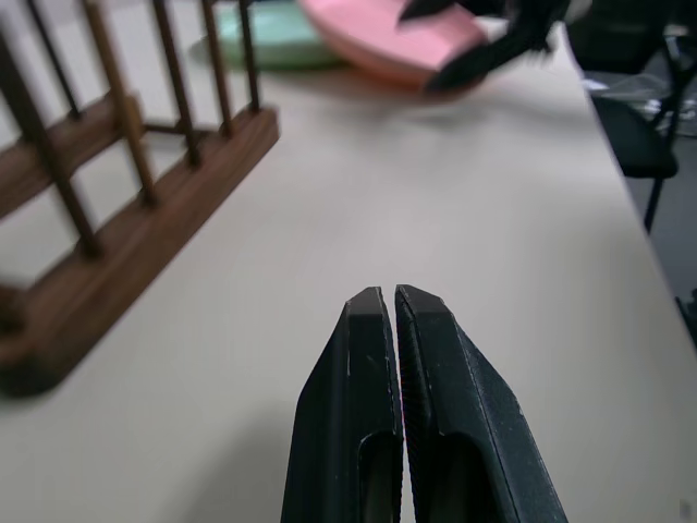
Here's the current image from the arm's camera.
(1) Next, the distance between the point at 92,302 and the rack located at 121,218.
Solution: 47mm.
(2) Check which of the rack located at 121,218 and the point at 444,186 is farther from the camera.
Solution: The point at 444,186.
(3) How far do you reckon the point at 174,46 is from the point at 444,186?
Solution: 147mm.
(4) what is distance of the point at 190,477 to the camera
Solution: 115mm.
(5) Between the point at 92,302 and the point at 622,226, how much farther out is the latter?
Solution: 66mm.
